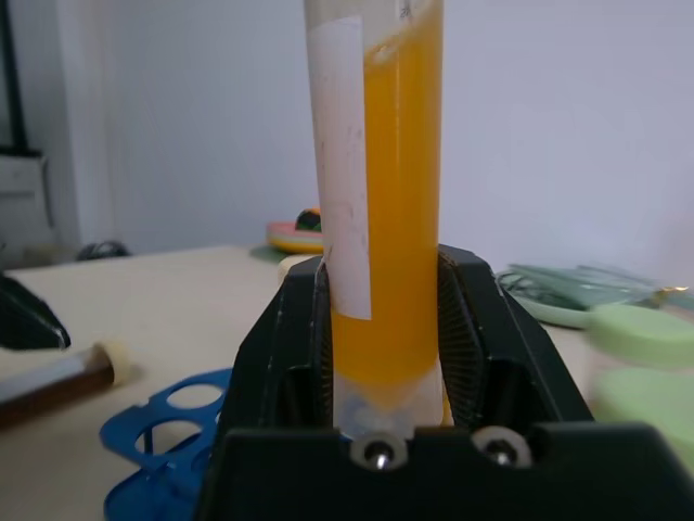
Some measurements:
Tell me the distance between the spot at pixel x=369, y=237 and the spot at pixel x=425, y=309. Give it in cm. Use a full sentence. The vector from the spot at pixel x=369, y=237 to the spot at pixel x=425, y=309 has a length of 2.0 centimeters.
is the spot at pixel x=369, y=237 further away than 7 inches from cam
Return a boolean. false
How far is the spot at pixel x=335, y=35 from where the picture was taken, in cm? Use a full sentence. The spot at pixel x=335, y=35 is at a depth of 7.5 centimeters.
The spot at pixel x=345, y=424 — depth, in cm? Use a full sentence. From where the picture was taken, the spot at pixel x=345, y=424 is about 9.9 centimeters away.
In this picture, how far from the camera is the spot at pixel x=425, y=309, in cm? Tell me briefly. The spot at pixel x=425, y=309 sits 8.9 centimeters from the camera.
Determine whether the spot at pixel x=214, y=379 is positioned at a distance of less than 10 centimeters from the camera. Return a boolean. false
